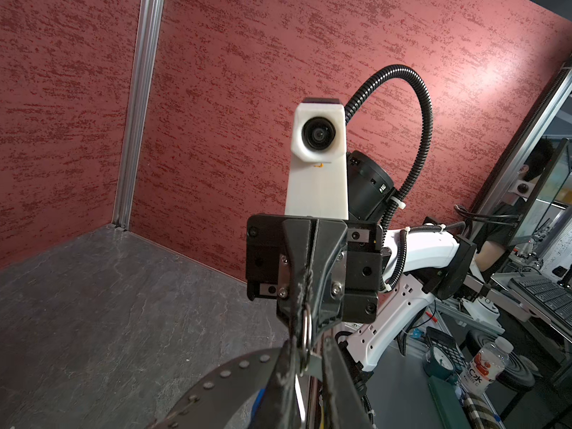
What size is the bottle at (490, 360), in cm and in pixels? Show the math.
Actual span ≈ 18.0 cm
Edge pixels: (465, 389), (508, 341)
Apparent span = √((508 - 465)² + (389 - 341)²) = 64 px
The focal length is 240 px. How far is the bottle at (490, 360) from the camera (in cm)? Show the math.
Depth = focal length × actual span / apparent span = 240 × 18.0 / 64 = 67.5 cm
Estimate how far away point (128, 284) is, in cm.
60.5
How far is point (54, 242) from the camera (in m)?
0.627
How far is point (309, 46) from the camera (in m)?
0.630
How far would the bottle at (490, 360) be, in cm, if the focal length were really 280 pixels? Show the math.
Depth = focal length × actual span / apparent span = 280 × 18.0 / 64 = 78.8 cm
